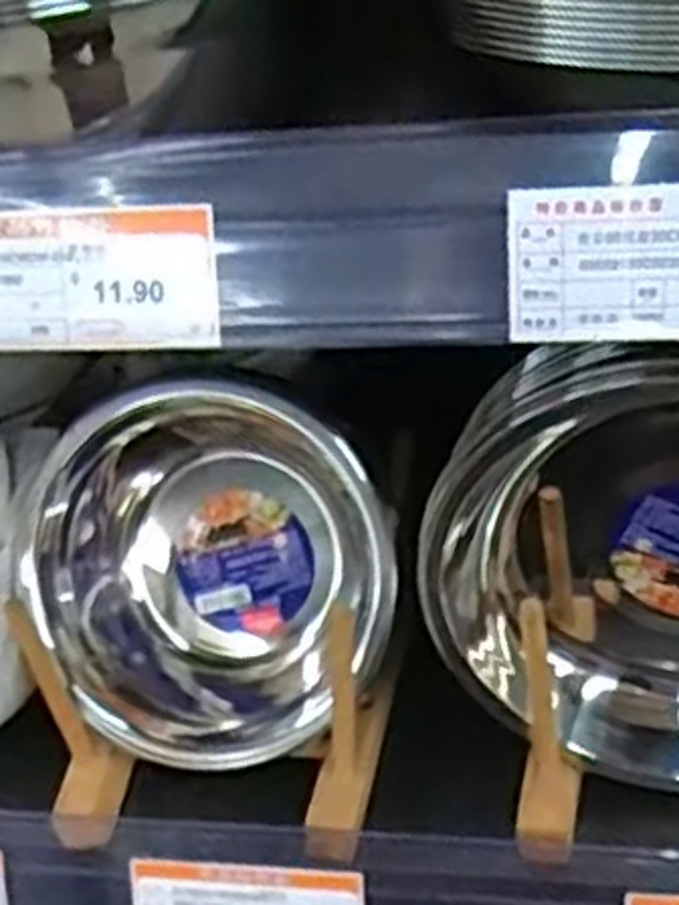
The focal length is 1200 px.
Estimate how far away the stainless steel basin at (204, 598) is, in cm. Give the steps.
Opposite edges: (204, 376), (207, 773)
Physical span ≈ 17.2 cm
Span in pixels = √((207 − 204)² + (773 − 376)²) = 397 px
Depth = focal length × physical span / span in pixels = 1200 × 17.2 / 397 = 52.0 cm
